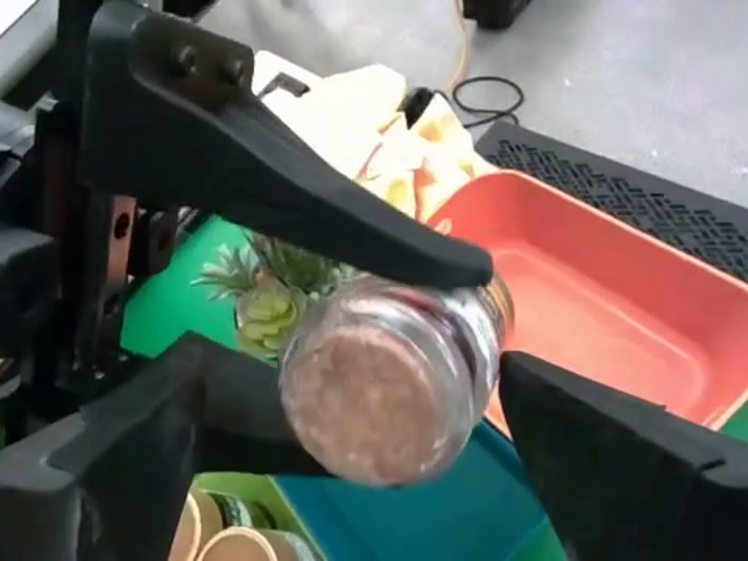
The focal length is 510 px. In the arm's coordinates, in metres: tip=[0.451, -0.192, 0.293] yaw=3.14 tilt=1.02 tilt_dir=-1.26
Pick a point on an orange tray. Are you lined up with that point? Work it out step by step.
Orange tray: pixel (636, 317)
Where the gripper would land, going straight down: (358, 370)
Offset right in the picture: about 0.102 m
Offset up in the picture: about 0.128 m
Picture right, in the arm's axes = (cos(yaw), sin(yaw)) = (cos(3.14), sin(3.14)) = (-1.000, 0.002)
Picture up, in the arm's axes = (-sin(yaw), cos(yaw)) = (-0.002, -1.000)
Move = offset right * picture right + offset up * picture up = 0.102 * (-1.000, 0.002) + 0.128 * (-0.002, -1.000) = (-0.102, -0.128) m
New position = tip + move = (0.451, -0.192) + (-0.102, -0.128) = (0.349, -0.320) m
Distance to move = sqrt((-0.102)^2 + (-0.128)^2) = 0.164 m
Lined up (within 0.02 m)? 0.164 >= 0.02, so no
